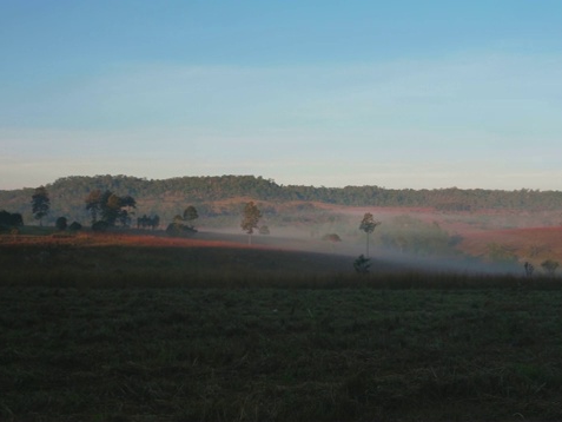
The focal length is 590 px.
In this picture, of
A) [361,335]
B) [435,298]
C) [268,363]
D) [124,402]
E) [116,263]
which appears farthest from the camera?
[116,263]

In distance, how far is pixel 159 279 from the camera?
1515 inches

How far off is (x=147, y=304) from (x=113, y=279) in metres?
15.3

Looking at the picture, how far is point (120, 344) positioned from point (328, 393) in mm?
6260

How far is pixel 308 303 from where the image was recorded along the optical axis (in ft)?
81.3

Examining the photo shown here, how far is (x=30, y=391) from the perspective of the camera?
9.23 meters

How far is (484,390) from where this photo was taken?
924cm

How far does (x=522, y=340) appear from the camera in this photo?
14.1m

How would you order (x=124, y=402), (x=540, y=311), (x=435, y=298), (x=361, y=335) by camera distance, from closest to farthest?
(x=124, y=402) → (x=361, y=335) → (x=540, y=311) → (x=435, y=298)

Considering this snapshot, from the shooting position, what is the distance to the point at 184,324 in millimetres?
16908

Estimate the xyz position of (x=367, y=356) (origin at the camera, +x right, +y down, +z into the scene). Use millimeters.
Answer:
(1737, 2938, 11902)

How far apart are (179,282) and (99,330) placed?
2362 cm

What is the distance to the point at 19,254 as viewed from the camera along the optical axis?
72569 millimetres

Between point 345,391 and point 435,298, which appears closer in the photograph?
point 345,391

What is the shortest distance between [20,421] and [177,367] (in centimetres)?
322

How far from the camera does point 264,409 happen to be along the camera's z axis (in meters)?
7.96

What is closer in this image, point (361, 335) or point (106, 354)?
point (106, 354)

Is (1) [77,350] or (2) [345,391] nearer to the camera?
(2) [345,391]

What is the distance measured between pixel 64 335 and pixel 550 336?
12.1m

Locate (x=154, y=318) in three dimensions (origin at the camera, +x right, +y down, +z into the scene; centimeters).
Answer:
(-379, 325, 1792)

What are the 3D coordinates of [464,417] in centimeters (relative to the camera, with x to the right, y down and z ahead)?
(255, 287, 816)

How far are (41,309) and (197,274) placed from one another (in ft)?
71.3

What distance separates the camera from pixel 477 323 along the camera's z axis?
17.4m
